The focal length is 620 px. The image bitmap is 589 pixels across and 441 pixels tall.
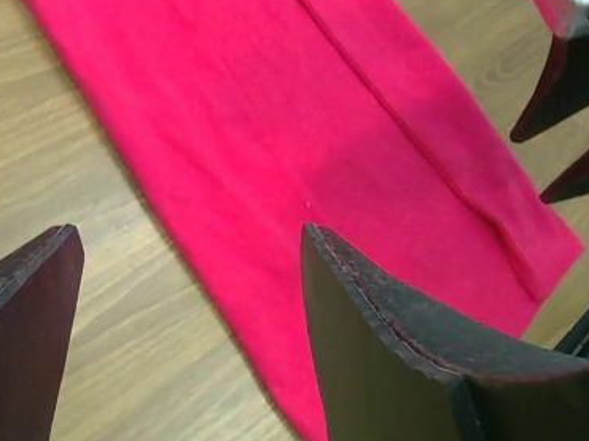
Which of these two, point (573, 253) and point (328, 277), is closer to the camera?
point (328, 277)

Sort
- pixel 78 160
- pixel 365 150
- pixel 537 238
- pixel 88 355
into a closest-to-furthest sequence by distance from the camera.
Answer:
pixel 88 355
pixel 78 160
pixel 365 150
pixel 537 238

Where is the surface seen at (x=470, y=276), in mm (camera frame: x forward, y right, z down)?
(455, 120, 38)

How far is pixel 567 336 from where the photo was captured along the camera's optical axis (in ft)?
1.604

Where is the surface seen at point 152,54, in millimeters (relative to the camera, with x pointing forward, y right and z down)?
(376, -89, -103)

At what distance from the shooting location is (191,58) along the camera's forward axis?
0.391 metres

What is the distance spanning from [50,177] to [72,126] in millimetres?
34

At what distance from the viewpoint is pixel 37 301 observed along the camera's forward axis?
0.355 feet

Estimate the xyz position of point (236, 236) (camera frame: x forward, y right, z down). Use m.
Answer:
(0.369, -0.035, 0.009)

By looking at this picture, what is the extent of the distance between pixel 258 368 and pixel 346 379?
25.8 cm

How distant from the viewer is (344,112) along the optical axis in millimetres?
445

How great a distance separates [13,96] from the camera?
327mm

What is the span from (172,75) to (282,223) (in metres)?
0.115

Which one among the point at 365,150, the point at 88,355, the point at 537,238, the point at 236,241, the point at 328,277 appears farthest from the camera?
the point at 537,238

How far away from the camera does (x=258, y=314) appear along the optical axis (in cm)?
36.2

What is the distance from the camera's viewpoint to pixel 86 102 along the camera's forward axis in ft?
1.139

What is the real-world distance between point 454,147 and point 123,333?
286 mm

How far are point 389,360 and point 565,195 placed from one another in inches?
14.17

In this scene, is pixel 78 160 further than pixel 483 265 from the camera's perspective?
No

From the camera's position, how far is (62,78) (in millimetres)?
345

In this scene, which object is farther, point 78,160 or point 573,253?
point 573,253

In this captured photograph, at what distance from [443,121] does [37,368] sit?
0.420m

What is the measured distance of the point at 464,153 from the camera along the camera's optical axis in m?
0.484
